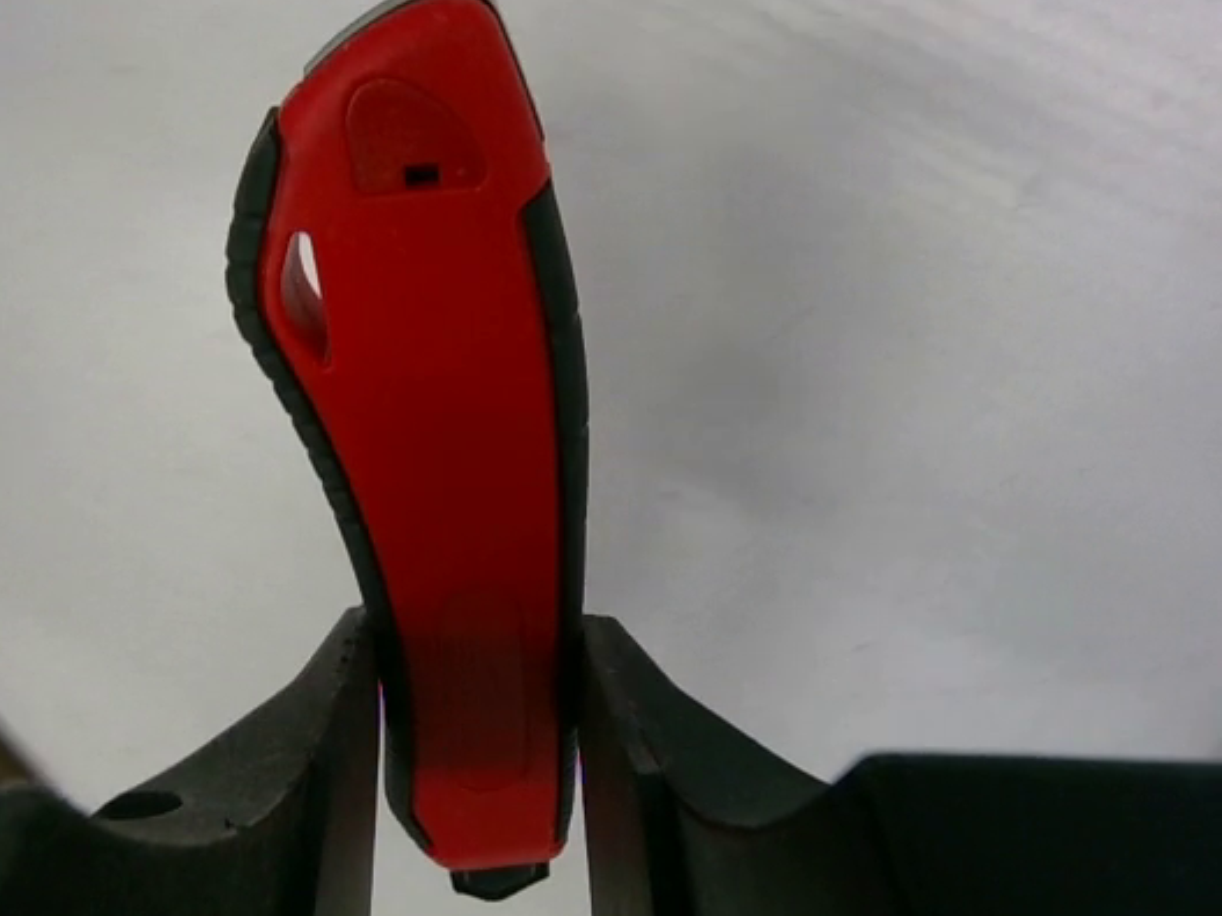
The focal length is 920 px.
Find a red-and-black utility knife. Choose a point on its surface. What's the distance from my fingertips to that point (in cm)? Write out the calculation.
Where the fingertips would meet: at (479, 636), depth ~ 14.9 cm
Red-and-black utility knife: at (420, 358), depth ~ 10.7 cm
Forward = object depth - fingertip depth = 10.7 - 14.9 = -4.2 cm
Right of the fingertips ~ -0.6 cm
Down from the fingertips ~ -3.9 cm
Distance = sqrt(forward**2 + right**2 + down**2) = sqrt((-4.2)**2 + (-0.6)**2 + (-3.9)**2) = 5.8 cm
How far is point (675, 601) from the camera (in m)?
0.211
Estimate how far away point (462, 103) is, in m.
0.093
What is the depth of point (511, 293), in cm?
10.4
